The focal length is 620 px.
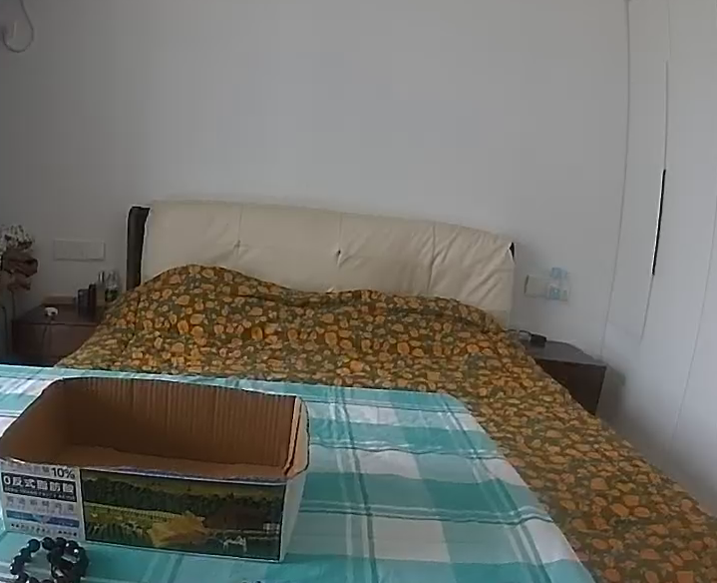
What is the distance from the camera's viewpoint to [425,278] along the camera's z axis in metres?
2.72

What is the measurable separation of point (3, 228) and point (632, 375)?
305.1 centimetres

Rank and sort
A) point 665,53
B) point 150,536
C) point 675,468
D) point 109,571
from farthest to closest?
point 665,53
point 675,468
point 150,536
point 109,571

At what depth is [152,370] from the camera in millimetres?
1888

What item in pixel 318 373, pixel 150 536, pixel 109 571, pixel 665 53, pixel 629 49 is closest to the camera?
pixel 109 571

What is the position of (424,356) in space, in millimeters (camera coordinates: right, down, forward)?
(257, 246, 2365)

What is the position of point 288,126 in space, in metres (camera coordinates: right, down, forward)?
(-0.289, -0.755, 2.719)

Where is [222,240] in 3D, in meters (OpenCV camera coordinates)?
(-0.576, -0.227, 2.601)

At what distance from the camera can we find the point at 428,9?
271.2 cm

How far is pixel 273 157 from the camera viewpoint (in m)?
2.73

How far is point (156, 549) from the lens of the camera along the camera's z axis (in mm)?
495

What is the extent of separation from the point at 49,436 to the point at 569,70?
2.96 m

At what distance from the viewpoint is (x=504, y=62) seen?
2798 mm

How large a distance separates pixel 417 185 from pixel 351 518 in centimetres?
236.3

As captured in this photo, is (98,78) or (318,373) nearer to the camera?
(318,373)

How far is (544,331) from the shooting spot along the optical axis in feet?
9.96

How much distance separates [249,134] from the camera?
270.1 cm

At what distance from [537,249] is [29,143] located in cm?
249.5

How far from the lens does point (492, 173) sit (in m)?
2.87

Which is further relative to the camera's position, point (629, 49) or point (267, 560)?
point (629, 49)

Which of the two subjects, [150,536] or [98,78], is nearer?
[150,536]

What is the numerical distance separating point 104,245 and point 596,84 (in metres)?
2.57

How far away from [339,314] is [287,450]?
5.841ft
